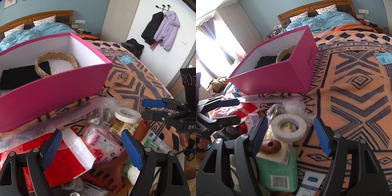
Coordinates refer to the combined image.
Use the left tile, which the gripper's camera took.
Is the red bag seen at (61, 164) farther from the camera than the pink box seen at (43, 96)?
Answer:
no
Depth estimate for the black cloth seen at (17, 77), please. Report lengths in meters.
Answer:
roughly 0.194 meters
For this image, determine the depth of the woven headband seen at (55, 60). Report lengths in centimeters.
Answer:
roughly 30.9 centimeters
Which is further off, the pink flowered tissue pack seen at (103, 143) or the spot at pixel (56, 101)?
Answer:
the spot at pixel (56, 101)
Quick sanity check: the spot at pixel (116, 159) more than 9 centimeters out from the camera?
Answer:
yes
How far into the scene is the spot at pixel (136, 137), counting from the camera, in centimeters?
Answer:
roughly 14.6 centimeters
